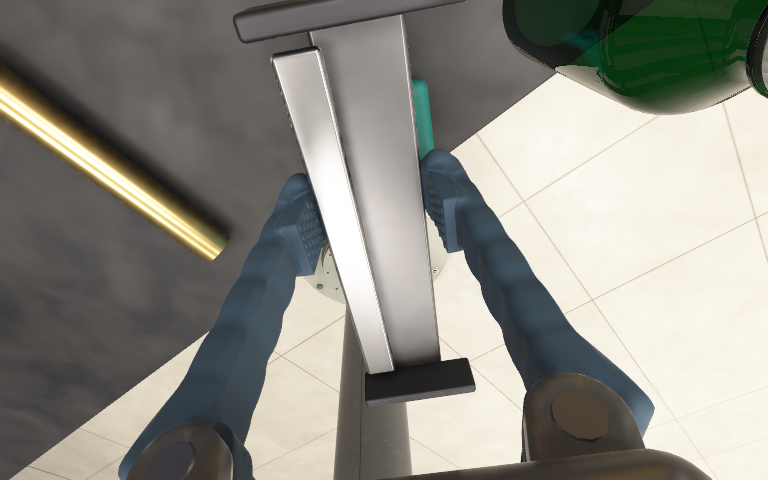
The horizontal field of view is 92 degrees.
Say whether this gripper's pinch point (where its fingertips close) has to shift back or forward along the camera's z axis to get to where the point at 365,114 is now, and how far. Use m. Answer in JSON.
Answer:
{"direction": "back", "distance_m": 0.027}

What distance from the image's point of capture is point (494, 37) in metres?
0.176

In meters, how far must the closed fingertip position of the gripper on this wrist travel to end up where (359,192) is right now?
0.009

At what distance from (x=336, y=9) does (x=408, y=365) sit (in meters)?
0.209

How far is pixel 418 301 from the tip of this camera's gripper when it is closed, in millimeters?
73

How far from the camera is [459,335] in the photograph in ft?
5.323

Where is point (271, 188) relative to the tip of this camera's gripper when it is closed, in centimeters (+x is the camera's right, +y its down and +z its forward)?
(-6.0, -0.9, 4.1)

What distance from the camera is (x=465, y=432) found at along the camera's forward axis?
2.082 meters

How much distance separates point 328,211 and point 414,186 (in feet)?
0.132

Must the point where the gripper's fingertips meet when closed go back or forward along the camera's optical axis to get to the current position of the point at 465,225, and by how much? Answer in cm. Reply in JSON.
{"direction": "back", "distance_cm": 4.8}

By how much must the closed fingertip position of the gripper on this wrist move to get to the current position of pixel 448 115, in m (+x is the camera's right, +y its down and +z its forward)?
(0.039, -0.044, 0.021)

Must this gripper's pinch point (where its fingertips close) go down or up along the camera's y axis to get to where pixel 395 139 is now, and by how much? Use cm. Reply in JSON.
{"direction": "up", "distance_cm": 2.1}

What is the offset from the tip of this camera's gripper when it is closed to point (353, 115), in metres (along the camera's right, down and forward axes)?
(-0.007, -0.028, -0.027)

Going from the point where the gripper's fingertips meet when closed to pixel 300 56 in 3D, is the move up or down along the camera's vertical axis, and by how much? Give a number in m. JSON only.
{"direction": "up", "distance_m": 0.041}

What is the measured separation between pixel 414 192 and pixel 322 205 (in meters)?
0.042

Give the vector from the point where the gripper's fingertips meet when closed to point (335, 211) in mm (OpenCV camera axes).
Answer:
(-16, 9, -10)

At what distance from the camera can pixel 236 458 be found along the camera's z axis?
0.080 meters

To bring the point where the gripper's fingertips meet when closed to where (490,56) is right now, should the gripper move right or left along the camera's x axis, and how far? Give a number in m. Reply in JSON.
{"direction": "right", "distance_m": 0.056}

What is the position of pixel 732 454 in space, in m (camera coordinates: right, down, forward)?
(2.171, 1.336, 2.331)

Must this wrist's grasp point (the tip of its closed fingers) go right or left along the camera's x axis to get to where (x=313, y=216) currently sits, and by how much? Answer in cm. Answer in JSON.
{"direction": "left", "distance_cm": 2.6}
